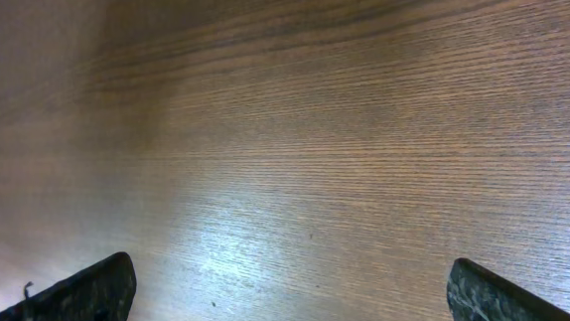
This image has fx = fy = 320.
<question>What is the true 3D distance from point (557, 271) to point (361, 125), in centimetres? Roughly is fine.</question>
<answer>approx. 13 cm</answer>
<question>Estimate the camera's range to point (361, 125). Measure in centimetres. Roughly is fine.</question>
<answer>approx. 20 cm</answer>
<question>Compute the depth of point (557, 271) in camera coordinates. Measure in centimetres. Roughly is fine.</question>
<answer>approx. 16 cm</answer>
<question>camera to point (15, 221) distance pls
Measure in centimetres. Roughly is fine.</question>
<answer>approx. 54 cm</answer>
<question>Which is farther out, point (249, 266) or point (428, 185)?</question>
<answer>point (249, 266)</answer>
<question>Would you say point (418, 54) or point (102, 202) is farther from the camera?</question>
<answer>point (102, 202)</answer>
